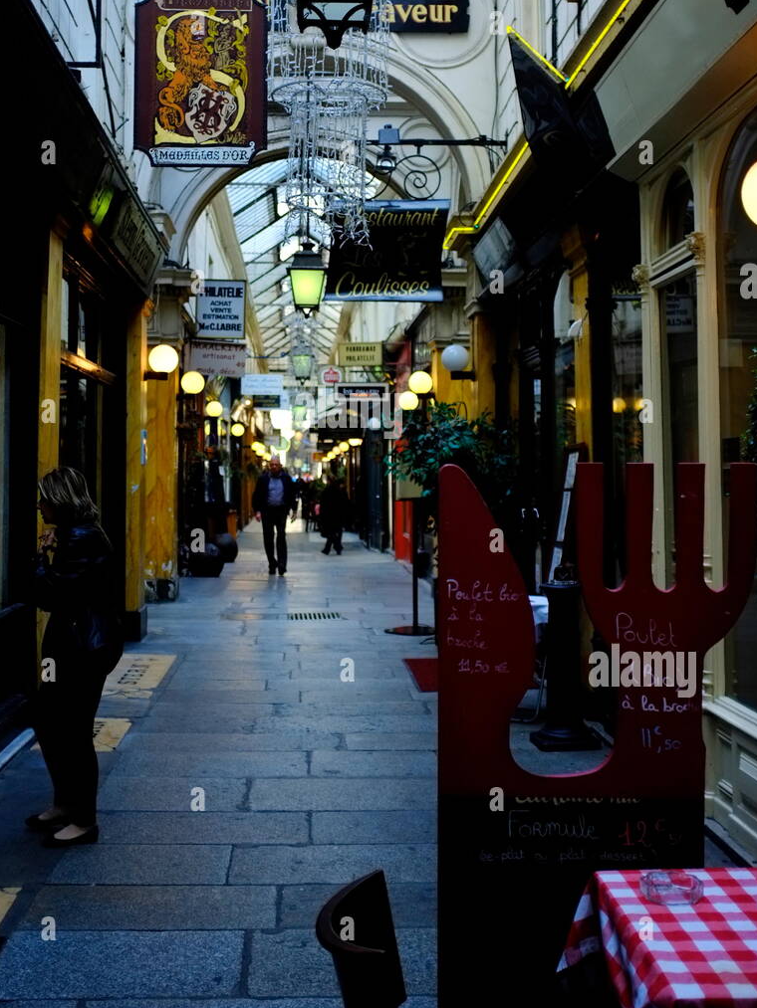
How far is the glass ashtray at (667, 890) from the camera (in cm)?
242.8
